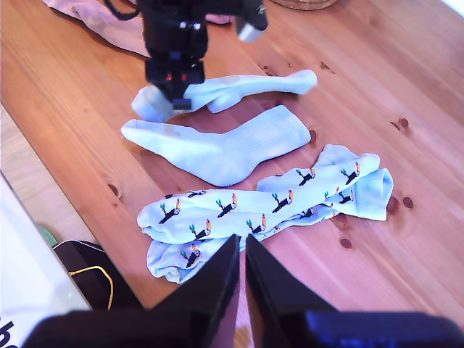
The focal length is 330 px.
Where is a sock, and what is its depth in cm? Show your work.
Pixel: (225, 159)
Edges: (160, 154), (310, 140)
Size in the image = √((310 − 160)² + (154 − 140)²) = 151 px
Actual size ≈ 19.2 cm
Depth = focal length × actual size ÷ size in the image = 330 × 19.2 ÷ 151 = 42.0 cm
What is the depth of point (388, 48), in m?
0.55
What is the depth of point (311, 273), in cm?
37.0
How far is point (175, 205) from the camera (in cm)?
35.1
